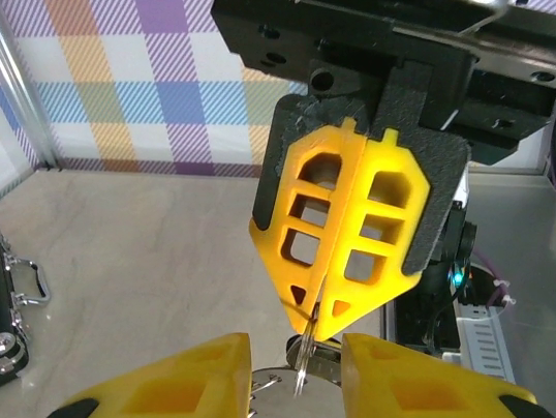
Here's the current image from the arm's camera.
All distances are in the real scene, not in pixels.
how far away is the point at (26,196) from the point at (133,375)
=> The actual distance between the point at (133,375) and the point at (26,196) is close to 85.7 cm.
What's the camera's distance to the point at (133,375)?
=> From where the picture was taken, the point at (133,375) is about 7.3 cm away.
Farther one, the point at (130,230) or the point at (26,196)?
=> From the camera's viewpoint, the farther of the point at (130,230) and the point at (26,196) is the point at (26,196).
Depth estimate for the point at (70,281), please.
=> The range from the camera to the point at (70,281) is 58.9 cm.
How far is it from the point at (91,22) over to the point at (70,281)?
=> As the crow flies, the point at (91,22) to the point at (70,281) is 47.6 cm.
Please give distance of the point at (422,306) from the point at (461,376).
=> As the crow flies, the point at (422,306) to the point at (461,376) is 45.2 cm.
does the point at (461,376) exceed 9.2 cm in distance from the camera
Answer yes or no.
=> No.
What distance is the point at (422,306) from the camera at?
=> From the lens, the point at (422,306) is about 48.8 cm away.
